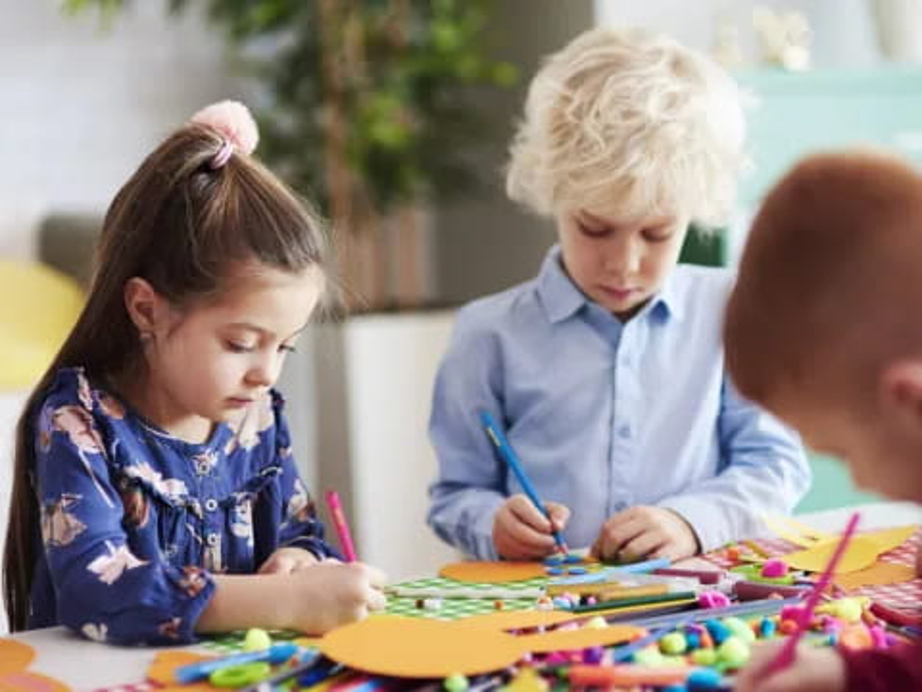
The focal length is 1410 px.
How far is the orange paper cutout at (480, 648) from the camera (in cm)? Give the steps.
Endpoints: (318, 644), (638, 636)
Physical size ≈ 22.6 cm
Size in the image = √((638 − 318)² + (644 − 636)²) = 320 px
Depth = focal length × physical size ÷ size in the image = 1410 × 22.6 ÷ 320 = 99.6 cm
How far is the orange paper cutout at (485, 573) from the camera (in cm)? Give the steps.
Endpoints: (439, 572), (546, 572)
Physical size ≈ 9.7 cm
Size in the image = 546 − 439 = 107 px
Depth = focal length × physical size ÷ size in the image = 1410 × 9.7 ÷ 107 = 127.8 cm
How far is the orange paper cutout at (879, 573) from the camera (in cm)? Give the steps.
Endpoints: (834, 580), (914, 568)
Physical size ≈ 6.9 cm
Size in the image = √((914 − 834)² + (580 − 568)²) = 81 px
Depth = focal length × physical size ÷ size in the image = 1410 × 6.9 ÷ 81 = 120.1 cm
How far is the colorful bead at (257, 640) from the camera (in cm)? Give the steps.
Endpoints: (243, 641), (272, 641)
Physical size ≈ 2.1 cm
Size in the image = 272 − 243 = 29 px
Depth = focal length × physical size ÷ size in the image = 1410 × 2.1 ÷ 29 = 102.1 cm
